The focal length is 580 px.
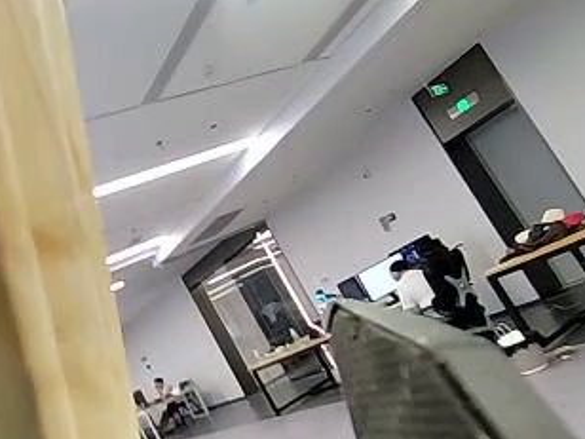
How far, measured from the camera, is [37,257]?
0.203ft

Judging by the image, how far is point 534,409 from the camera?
6.7cm

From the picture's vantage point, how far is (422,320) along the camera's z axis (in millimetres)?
85

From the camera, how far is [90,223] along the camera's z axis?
77mm

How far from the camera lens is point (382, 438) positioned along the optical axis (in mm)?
84

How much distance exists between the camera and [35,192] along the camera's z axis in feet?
0.207

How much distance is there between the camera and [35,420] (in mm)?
63

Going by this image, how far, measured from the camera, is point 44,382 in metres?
0.063

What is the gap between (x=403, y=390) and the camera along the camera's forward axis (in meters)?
0.077
